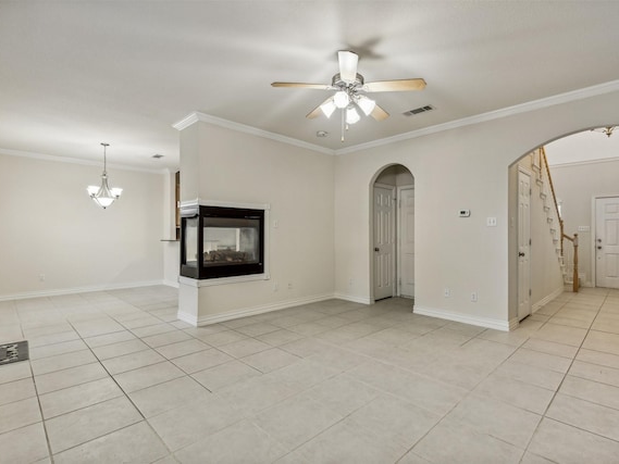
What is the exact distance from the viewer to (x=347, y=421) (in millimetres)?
2145

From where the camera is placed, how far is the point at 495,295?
4081 mm

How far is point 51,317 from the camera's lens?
4.90 meters

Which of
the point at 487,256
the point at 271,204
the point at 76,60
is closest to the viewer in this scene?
the point at 76,60

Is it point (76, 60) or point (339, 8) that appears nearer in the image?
point (339, 8)

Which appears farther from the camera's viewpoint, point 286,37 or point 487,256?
point 487,256

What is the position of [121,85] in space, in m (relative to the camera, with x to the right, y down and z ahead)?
(-1.95, -1.52, 3.49)

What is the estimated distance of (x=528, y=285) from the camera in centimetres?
467

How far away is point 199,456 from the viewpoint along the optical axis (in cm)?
183

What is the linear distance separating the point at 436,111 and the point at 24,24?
13.1ft

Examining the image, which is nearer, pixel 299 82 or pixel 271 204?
pixel 299 82

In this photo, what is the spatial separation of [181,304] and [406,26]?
4.30 metres

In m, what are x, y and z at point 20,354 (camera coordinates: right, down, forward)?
(-2.91, 1.24, 3.44)

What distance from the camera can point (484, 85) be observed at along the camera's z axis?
332cm

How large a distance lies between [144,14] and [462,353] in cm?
397

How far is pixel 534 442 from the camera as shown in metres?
1.87

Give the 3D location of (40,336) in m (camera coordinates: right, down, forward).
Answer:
(-3.19, 1.25, 4.05)

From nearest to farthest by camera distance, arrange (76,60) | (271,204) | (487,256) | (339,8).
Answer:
(339,8), (76,60), (487,256), (271,204)

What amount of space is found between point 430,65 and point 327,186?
3.22 metres

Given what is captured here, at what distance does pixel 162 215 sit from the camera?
318 inches

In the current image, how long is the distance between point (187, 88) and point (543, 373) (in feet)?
14.5

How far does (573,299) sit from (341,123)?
5.36 meters

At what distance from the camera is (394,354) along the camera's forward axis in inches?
128
